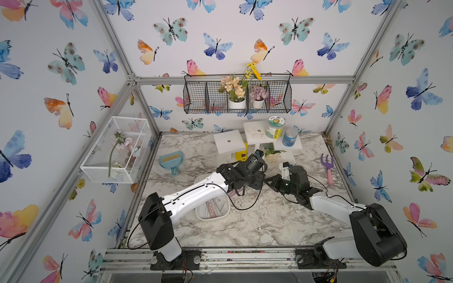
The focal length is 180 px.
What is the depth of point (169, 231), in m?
0.44
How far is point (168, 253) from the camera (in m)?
0.59
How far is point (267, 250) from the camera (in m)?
0.79
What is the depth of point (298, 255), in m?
0.76
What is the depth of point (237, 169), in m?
0.60
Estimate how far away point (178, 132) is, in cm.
127.9
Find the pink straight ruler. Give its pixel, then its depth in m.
(211, 206), 0.904 m
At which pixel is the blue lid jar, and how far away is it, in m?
(289, 139), 0.904 m
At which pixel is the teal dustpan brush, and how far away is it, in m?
(171, 161), 1.064 m
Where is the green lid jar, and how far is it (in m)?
(274, 129), 0.841 m
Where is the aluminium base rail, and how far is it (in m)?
(244, 260), 0.763 m
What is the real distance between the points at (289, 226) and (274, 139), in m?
0.42
